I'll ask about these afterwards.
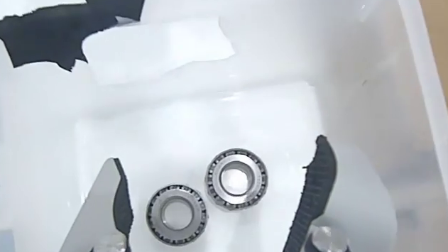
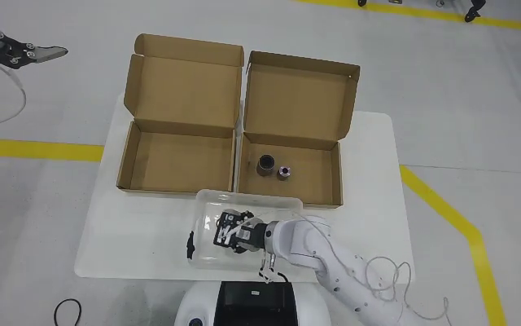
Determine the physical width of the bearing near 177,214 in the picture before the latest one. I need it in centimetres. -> About 3.7 centimetres.
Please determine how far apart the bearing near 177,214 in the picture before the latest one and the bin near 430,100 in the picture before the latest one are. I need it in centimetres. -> About 14.7 centimetres.
